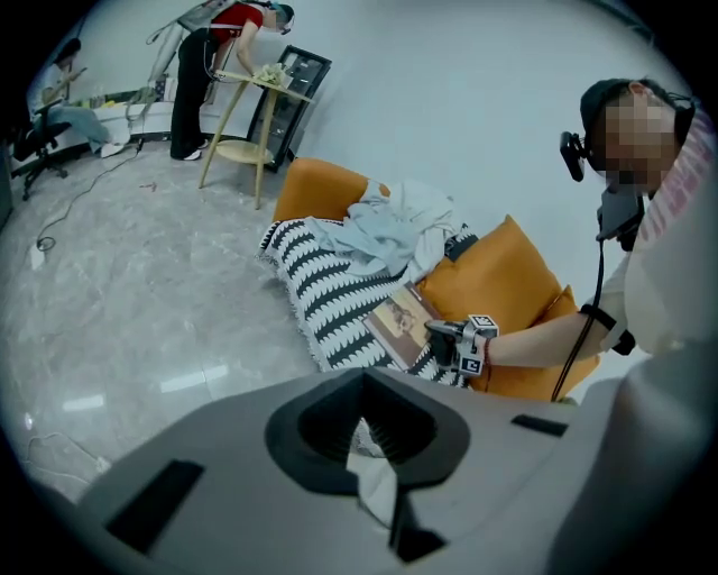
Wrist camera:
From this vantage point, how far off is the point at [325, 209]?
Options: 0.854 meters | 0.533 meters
0.533 meters

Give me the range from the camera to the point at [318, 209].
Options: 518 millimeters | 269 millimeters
518 millimeters

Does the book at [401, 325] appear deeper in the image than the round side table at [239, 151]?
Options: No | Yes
No

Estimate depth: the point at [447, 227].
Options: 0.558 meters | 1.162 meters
0.558 meters

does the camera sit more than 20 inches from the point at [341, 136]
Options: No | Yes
Yes

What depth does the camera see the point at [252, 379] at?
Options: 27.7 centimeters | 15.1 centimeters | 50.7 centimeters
50.7 centimeters

